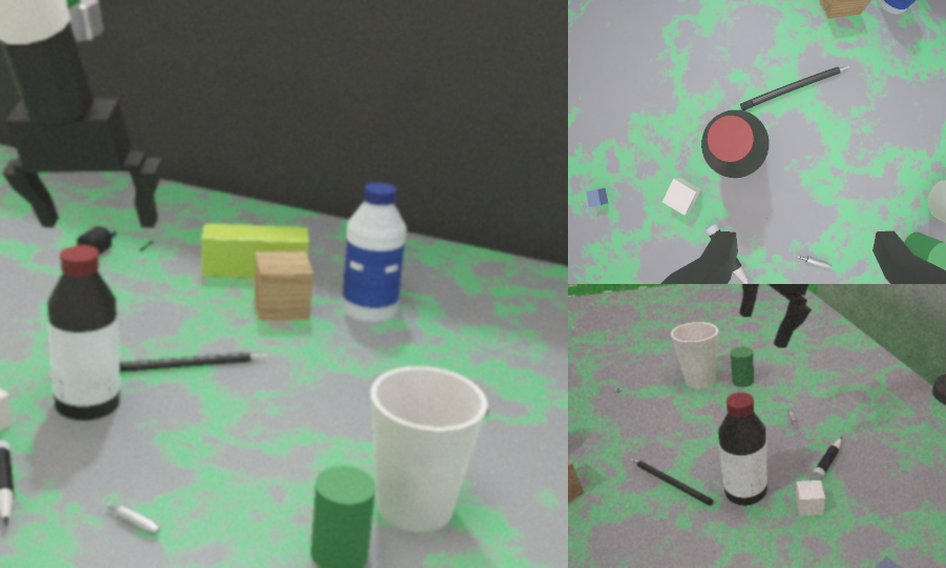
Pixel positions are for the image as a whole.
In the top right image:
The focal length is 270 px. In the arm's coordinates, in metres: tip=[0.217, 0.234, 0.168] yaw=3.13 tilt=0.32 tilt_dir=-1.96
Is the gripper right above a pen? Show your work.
Pen: pixel (791, 87)
Where the gripper would land: (774, 195)
Offset right in the image ~ 0.018 m
Offset up in the image ~ 0.127 m
Image right, in the arm's axes = (cos(yaw), sin(yaw)) = (cos(3.13), sin(3.13)) = (-1.000, 0.012)
Image up, in the arm's axes = (-sin(yaw), cos(yaw)) = (-0.012, -1.000)
Move = offset right * image right + offset up * image up = 0.018 * (-1.000, 0.012) + 0.127 * (-0.012, -1.000) = (-0.020, -0.127) m
Target = tip + move = (0.217, 0.234) + (-0.020, -0.127) = (0.197, 0.107) m
Length of the move = sqrt((-0.020)**2 + (-0.127)**2) = 0.129 m
Lined up (within 0.02 m)? 0.129 >= 0.02, so no
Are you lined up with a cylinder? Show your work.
Cylinder: pixel (929, 249)
Where the gripper would land: (774, 195)
Offset right in the image ~ 0.182 m
Offset up in the image ~ -0.065 m
Image right, in the arm's axes = (cos(yaw), sin(yaw)) = (cos(3.13), sin(3.13)) = (-1.000, 0.012)
Image up, in the arm's axes = (-sin(yaw), cos(yaw)) = (-0.012, -1.000)
Move = offset right * image right + offset up * image up = 0.182 * (-1.000, 0.012) + (-0.065) * (-0.012, -1.000) = (-0.181, 0.067) m
Target = tip + move = (0.217, 0.234) + (-0.181, 0.067) = (0.036, 0.301) m
Length of the move = sqrt((-0.181)**2 + 0.067**2) = 0.193 m
Lined up (within 0.02 m)? 0.193 >= 0.02, so no
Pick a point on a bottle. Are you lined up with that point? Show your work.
Bottle: pixel (735, 143)
Where the gripper would land: (774, 195)
Offset right in the image ~ -0.037 m
Offset up in the image ~ 0.050 m
Image right, in the arm's axes = (cos(yaw), sin(yaw)) = (cos(3.13), sin(3.13)) = (-1.000, 0.012)
Image up, in the arm's axes = (-sin(yaw), cos(yaw)) = (-0.012, -1.000)
Move = offset right * image right + offset up * image up = -0.037 * (-1.000, 0.012) + 0.050 * (-0.012, -1.000) = (0.036, -0.050) m
Target = tip + move = (0.217, 0.234) + (0.036, -0.050) = (0.253, 0.184) m
Length of the move = sqrt(0.036**2 + (-0.050)**2) = 0.062 m
Lined up (within 0.02 m)? 0.062 >= 0.02, so no
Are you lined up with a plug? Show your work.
Plug: pixel (816, 262)
Where the gripper would land: (774, 195)
Offset right in the image ~ 0.050 m
Offset up in the image ~ -0.082 m
Image right, in the arm's axes = (cos(yaw), sin(yaw)) = (cos(3.13), sin(3.13)) = (-1.000, 0.012)
Image up, in the arm's axes = (-sin(yaw), cos(yaw)) = (-0.012, -1.000)
Move = offset right * image right + offset up * image up = 0.050 * (-1.000, 0.012) + (-0.082) * (-0.012, -1.000) = (-0.049, 0.083) m
Target = tip + move = (0.217, 0.234) + (-0.049, 0.083) = (0.168, 0.317) m
Length of the move = sqrt((-0.049)**2 + 0.083**2) = 0.096 m
Lined up (within 0.02 m)? 0.096 >= 0.02, so no
